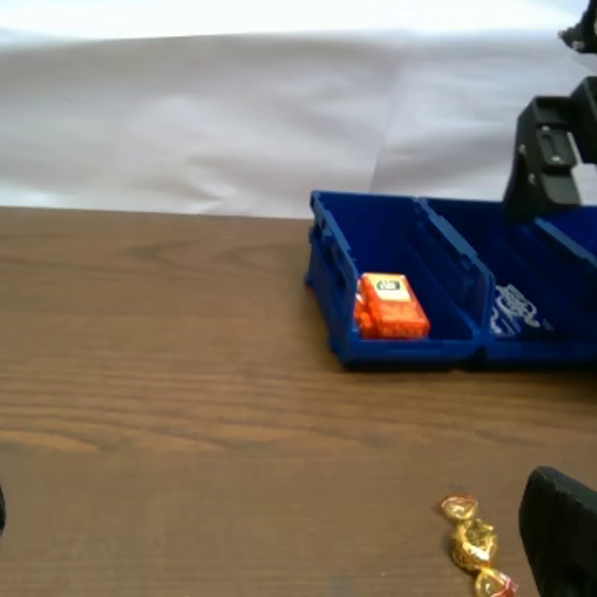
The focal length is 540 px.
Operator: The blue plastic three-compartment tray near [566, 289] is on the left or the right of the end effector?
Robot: right
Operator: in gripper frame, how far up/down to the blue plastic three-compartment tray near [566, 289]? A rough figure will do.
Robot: You'd move 4 in down.
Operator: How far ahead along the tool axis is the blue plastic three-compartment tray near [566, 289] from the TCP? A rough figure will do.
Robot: Around 13 in to go.
